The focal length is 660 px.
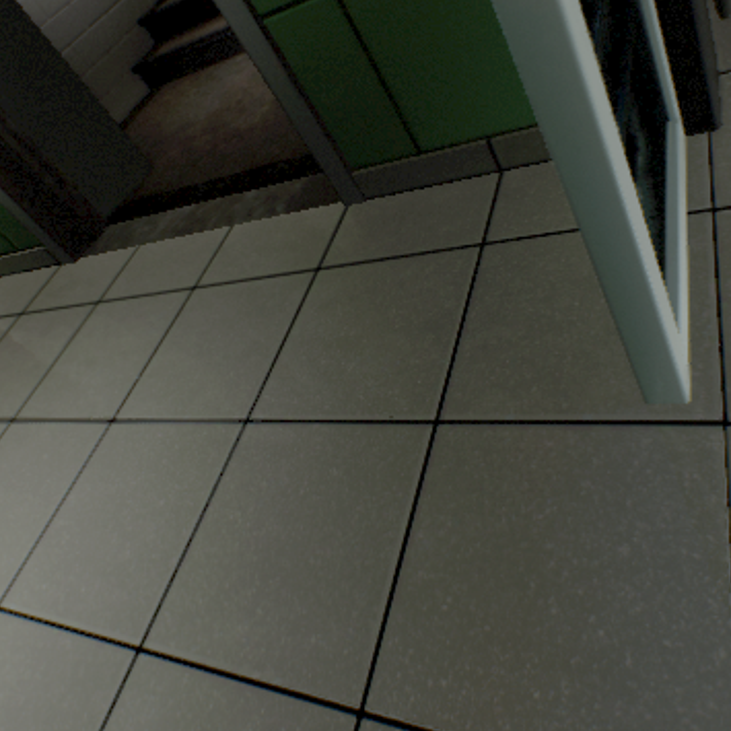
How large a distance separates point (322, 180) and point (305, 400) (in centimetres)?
95

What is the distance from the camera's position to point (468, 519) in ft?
3.83

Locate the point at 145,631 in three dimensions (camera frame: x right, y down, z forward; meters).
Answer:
(-0.43, 0.50, 1.36)

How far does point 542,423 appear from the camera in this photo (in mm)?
1210

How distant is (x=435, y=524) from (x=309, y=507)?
10.9 inches

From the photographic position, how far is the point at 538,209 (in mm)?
1565

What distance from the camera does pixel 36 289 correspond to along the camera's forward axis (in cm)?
276

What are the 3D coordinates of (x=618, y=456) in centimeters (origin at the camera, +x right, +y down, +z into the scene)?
(41, 14, 111)

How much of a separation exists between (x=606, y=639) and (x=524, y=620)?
0.12 meters

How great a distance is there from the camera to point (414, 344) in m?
1.48

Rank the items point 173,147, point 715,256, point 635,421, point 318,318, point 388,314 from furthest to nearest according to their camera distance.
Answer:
point 173,147, point 318,318, point 388,314, point 715,256, point 635,421

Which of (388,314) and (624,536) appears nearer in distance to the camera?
(624,536)

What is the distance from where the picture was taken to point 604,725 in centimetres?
91

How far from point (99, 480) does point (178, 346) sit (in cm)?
43

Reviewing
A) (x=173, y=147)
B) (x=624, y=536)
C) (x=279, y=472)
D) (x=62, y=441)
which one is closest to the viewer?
(x=624, y=536)

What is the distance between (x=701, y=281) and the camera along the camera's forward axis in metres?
1.23

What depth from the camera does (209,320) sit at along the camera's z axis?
1.96 m

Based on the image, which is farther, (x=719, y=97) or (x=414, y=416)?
(x=719, y=97)

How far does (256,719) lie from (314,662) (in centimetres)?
12

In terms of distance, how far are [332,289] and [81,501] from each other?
83 cm

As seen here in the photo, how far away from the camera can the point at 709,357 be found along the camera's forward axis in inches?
44.5

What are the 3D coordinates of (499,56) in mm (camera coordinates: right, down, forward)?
(317, -733, 1472)

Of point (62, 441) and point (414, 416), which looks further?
point (62, 441)
